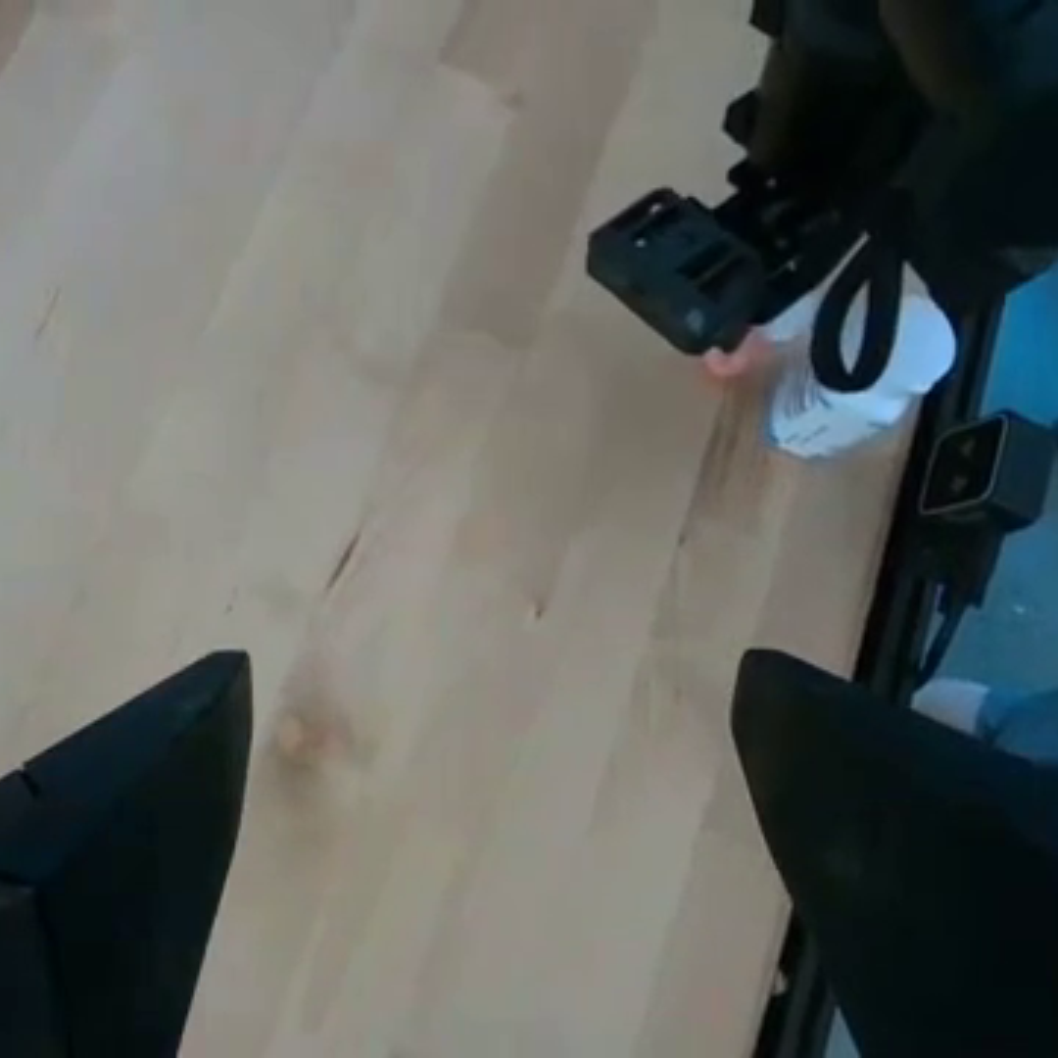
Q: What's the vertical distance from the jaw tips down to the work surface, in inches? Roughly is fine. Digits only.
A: 12
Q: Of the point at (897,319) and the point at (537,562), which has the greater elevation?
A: point at (897,319)
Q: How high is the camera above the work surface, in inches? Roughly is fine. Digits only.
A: 16
